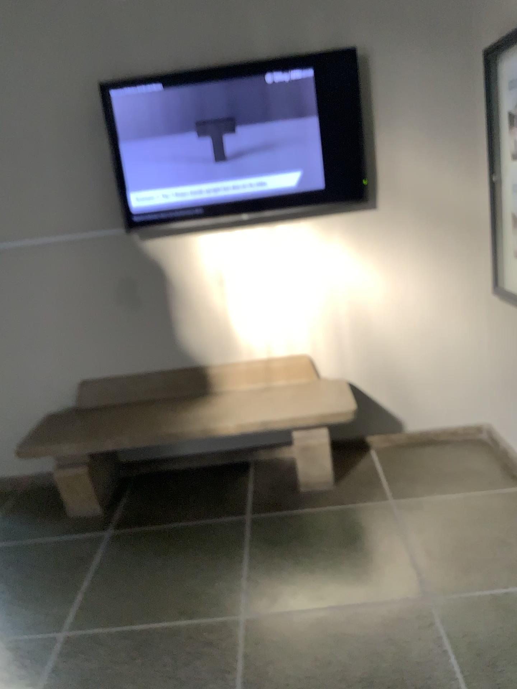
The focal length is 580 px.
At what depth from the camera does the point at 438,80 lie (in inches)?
114

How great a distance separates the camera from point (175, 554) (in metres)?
2.60

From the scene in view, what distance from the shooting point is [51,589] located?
2467mm

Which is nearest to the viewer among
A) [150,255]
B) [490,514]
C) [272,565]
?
[272,565]

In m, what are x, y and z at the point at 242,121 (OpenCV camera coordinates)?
(-0.09, -1.10, 2.88)

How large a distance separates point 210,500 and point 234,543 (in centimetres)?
43

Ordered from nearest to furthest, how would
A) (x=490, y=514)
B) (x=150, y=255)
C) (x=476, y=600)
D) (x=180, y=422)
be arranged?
1. (x=476, y=600)
2. (x=490, y=514)
3. (x=180, y=422)
4. (x=150, y=255)

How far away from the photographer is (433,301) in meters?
3.19

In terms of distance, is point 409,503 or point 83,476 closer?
point 409,503

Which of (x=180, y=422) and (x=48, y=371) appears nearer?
(x=180, y=422)

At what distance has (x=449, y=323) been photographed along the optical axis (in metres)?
3.22

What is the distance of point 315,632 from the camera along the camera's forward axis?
2039mm

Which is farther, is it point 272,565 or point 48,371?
point 48,371

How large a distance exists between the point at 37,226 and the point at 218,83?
122 centimetres

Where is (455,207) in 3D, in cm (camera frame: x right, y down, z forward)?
(103, -71, 305)

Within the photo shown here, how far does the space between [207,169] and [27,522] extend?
208 centimetres

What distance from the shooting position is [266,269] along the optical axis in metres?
3.16

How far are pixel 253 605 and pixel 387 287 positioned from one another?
1.78 m

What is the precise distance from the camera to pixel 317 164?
9.61ft

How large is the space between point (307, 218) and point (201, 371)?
103cm

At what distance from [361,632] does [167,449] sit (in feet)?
4.10

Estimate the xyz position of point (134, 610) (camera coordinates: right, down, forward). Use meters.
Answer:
(-0.49, 1.05, 2.27)

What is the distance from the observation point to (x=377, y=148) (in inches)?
117
